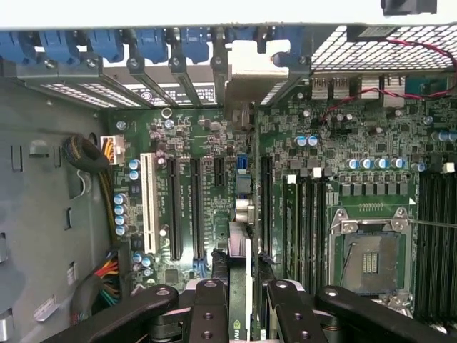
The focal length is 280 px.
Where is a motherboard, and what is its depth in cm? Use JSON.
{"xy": [330, 181], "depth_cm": 25.0}
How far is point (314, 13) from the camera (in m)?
0.094
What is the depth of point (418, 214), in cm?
25.5
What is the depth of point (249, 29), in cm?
12.4
